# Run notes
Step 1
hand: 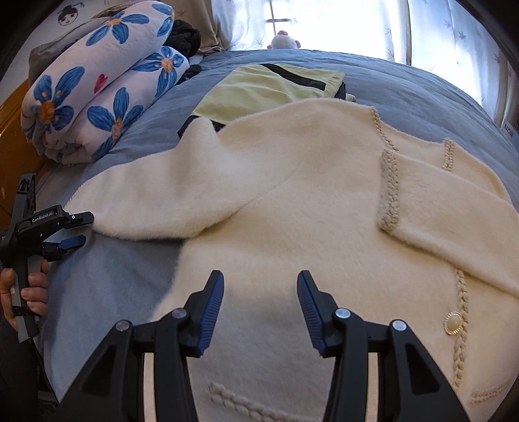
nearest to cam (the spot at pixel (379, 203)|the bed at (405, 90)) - The spot at pixel (379, 203).
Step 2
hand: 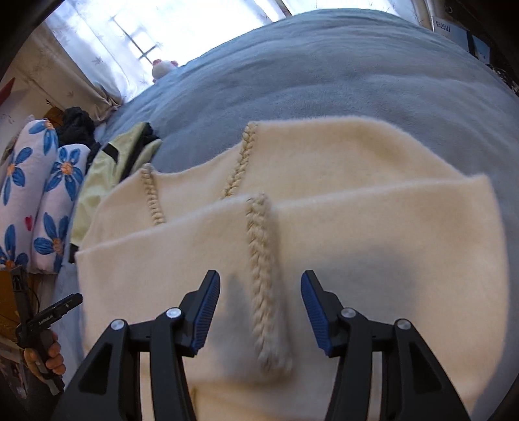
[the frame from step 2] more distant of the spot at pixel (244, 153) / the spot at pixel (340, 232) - The spot at pixel (244, 153).
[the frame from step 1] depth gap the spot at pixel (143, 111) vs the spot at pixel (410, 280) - 36.2 cm.
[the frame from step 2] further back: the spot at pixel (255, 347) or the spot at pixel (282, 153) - The spot at pixel (282, 153).
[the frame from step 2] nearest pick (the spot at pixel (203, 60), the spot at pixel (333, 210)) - The spot at pixel (333, 210).
